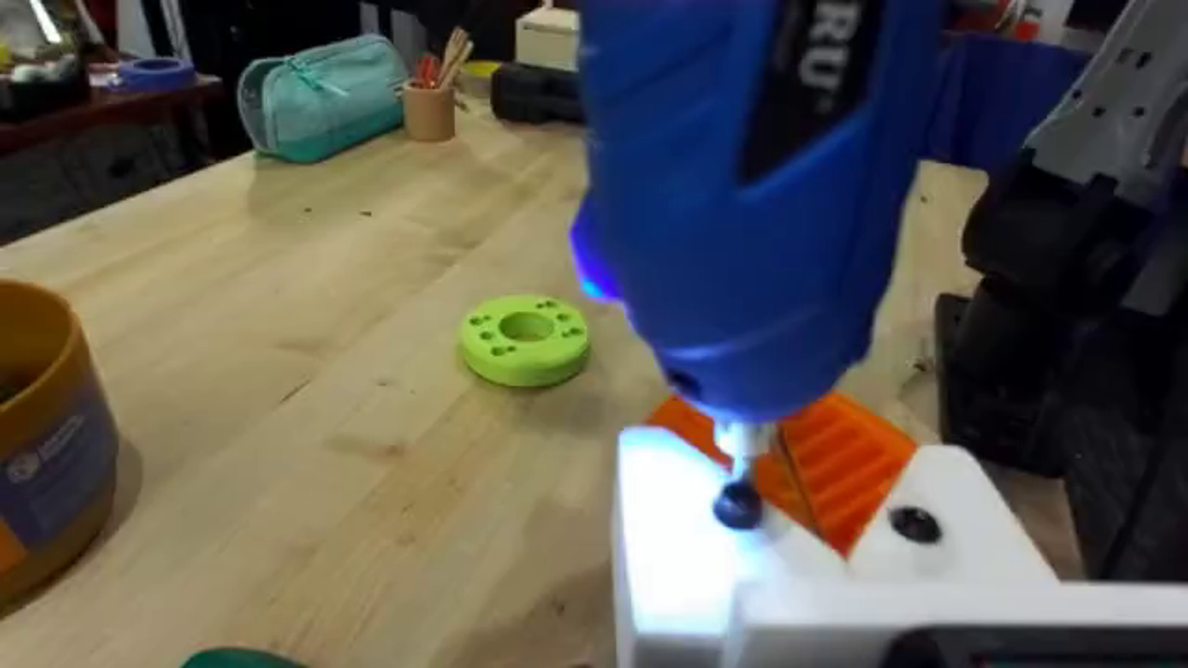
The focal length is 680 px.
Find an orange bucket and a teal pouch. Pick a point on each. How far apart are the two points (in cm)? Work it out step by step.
Orange bucket: pixel (38, 455), depth ≈ 27.2 cm
Teal pouch: pixel (327, 97), depth ≈ 71.1 cm
Difference across the image ≈ 30.7 cm
Depth difference = 71.1 − 27.2 = 43.9 cm
Total distance = √(difference across the image² + depth difference²) = √(30.7² + 43.9²) = 53.6 cm
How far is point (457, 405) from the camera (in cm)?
41.9
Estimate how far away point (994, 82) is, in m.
1.225
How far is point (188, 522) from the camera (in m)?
0.334
